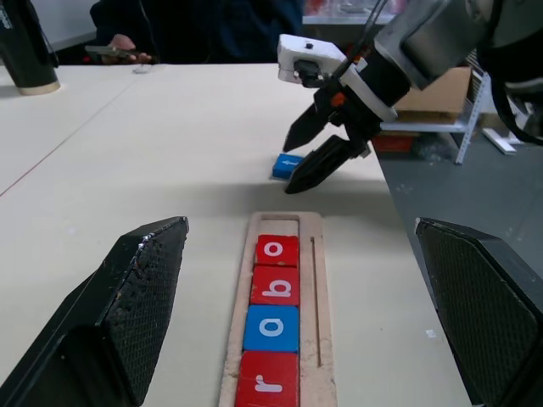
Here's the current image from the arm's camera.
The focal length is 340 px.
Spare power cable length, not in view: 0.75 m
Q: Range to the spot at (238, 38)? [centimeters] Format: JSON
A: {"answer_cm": 85.7}
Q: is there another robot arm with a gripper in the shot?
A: Yes, there is.
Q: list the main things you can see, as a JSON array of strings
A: ["robot arm with black gripper", "letter blocks", "long narrow tray", "white table", "black tumbler", "person in dark clothing", "cardboard box", "black gripper fingers"]
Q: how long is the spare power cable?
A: 0.75 m
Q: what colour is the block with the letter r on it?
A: The block with the r is red.
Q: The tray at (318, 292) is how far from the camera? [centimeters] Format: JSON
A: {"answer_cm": 22.7}
